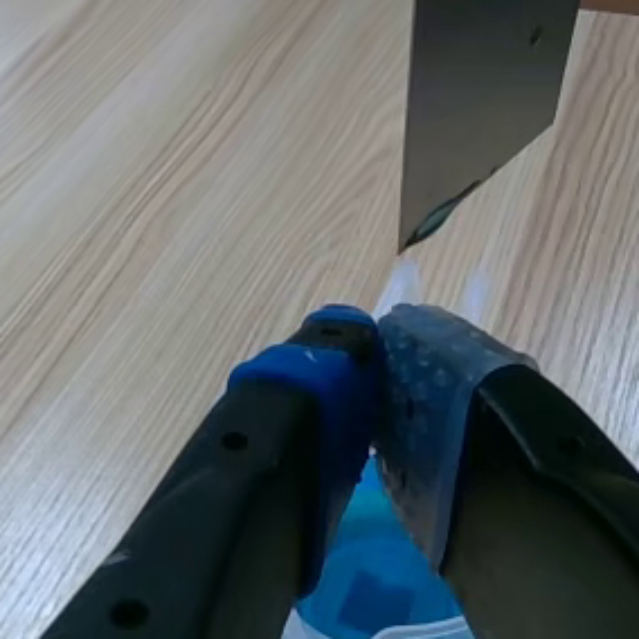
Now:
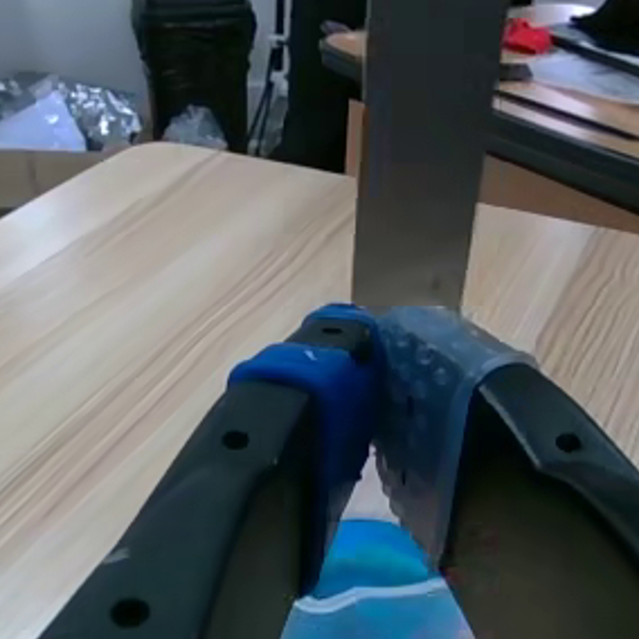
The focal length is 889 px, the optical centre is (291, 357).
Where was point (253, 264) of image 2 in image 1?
[189, 107]
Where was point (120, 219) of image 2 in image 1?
[20, 65]
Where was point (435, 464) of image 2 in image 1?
on the gripper
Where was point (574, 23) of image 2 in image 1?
out of view
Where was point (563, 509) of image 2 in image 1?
on the gripper
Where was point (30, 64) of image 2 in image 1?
out of view
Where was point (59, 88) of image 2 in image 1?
out of view
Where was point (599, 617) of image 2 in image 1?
on the gripper
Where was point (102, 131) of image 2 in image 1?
out of view
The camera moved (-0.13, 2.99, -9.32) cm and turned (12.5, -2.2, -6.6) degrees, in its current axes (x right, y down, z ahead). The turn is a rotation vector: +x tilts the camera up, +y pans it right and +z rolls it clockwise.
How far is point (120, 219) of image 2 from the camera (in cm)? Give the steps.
Same point in image 1: (20, 65)
Lens distortion: small
With the camera's turn undone = (20, 65) rotated by (-12.5, 2.2, 6.6) degrees = (91, 245)
Shift in x = 91 − 120 = -29 px
Pixels from centre = 91 − 291 = -200 px
Depth = (focal length × move right − pixels from centre × move ahead) ÷ shift = (889 × (-0.13) − (-200) × (-9.32)) ÷ (-29) = (-115.57 − 1864) ÷ (-29) = -1979.57 ÷ (-29) = 68.3 cm
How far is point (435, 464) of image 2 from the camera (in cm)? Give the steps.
Same point in image 1: it moves with the camera, so can't triangulate
Depth by eye ≈ 10.8 cm
